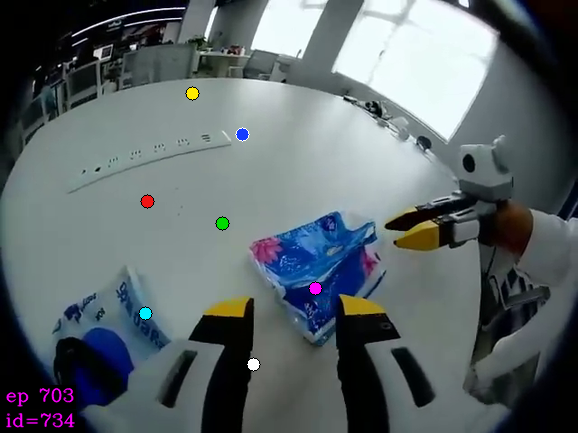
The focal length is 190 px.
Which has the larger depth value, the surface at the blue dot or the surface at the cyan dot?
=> surface at the blue dot
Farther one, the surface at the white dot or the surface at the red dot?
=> surface at the red dot
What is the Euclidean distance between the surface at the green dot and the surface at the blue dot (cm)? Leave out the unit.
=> 21.1
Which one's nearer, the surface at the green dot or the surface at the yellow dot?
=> surface at the green dot
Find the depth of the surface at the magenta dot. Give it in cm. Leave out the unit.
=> 15.5
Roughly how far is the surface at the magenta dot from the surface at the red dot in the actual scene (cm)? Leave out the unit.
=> 20.5
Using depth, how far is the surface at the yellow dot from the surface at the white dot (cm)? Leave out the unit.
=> 64.5
